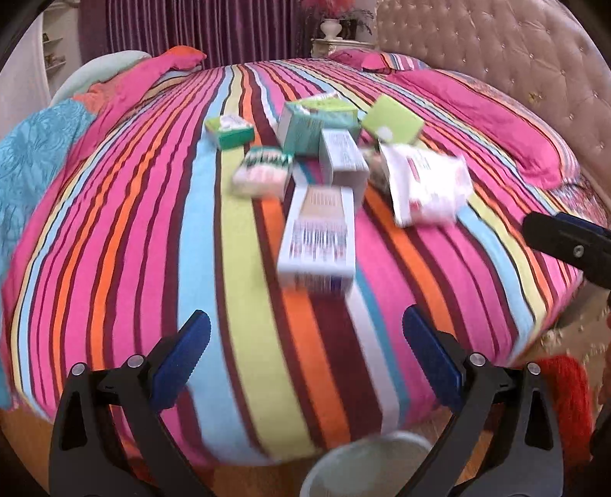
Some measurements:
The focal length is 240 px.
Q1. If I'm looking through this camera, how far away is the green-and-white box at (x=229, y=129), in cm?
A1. 27.4 centimetres

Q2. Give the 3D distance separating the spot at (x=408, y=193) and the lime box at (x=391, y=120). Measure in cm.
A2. 9.8 centimetres

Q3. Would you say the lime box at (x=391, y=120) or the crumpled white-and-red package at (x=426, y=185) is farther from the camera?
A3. the lime box

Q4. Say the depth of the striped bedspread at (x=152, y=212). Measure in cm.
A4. 21.0 centimetres

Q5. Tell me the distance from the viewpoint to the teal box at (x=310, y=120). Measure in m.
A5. 0.216 metres

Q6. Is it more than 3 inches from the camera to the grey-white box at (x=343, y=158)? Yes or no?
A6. yes

